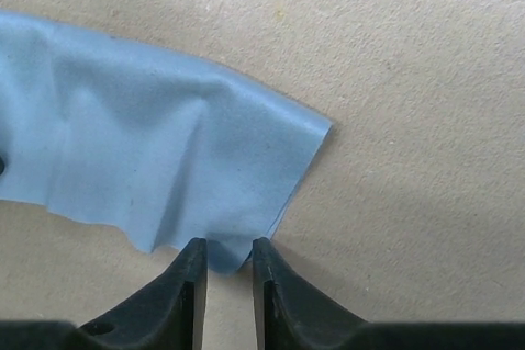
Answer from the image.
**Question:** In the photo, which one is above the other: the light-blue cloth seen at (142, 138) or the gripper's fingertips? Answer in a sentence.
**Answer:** The light-blue cloth seen at (142, 138) appears above the gripper's fingertips in the photo.

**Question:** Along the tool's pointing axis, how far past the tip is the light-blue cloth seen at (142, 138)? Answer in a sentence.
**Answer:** Projected onto the approach axis, the distance from the fingertips to the light-blue cloth seen at (142, 138) comes to 2.6 centimeters.

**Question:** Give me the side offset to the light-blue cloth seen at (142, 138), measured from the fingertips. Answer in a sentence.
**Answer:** With respect to the gripper tips, the lateral displacement of the light-blue cloth seen at (142, 138) is 3.0 centimeters to the left.

